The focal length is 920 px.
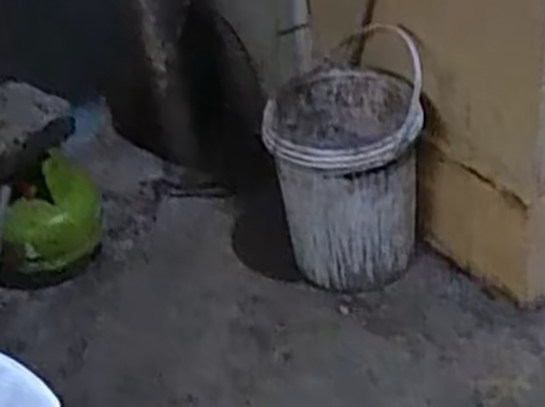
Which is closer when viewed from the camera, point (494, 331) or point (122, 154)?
point (494, 331)

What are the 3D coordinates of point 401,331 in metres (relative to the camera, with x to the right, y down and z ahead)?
(0.252, 0.251, 1.777)

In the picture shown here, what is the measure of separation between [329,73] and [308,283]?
40.6 cm

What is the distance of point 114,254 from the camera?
1.922 meters

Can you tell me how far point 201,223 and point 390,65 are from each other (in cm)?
53.3

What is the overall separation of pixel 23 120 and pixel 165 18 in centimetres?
36.6

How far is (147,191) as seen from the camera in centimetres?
200.4

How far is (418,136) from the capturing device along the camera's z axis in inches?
66.49

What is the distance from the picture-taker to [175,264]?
1902 mm

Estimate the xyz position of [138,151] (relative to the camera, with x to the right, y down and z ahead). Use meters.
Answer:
(-0.295, -0.114, 2.101)

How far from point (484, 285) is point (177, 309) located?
613 millimetres

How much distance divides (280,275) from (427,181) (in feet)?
1.120

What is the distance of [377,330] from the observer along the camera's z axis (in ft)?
5.874

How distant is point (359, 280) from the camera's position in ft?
5.811

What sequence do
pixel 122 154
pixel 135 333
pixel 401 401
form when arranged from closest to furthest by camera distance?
pixel 401 401
pixel 135 333
pixel 122 154

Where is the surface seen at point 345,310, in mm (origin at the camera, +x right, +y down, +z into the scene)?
(142, 210, 1789)

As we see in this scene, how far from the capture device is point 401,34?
1607mm

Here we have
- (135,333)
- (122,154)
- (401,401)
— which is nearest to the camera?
(401,401)

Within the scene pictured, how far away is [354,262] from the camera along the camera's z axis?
5.732ft

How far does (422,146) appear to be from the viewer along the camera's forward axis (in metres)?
1.708

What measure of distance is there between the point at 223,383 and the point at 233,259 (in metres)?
0.308

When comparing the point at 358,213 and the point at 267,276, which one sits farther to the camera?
the point at 267,276
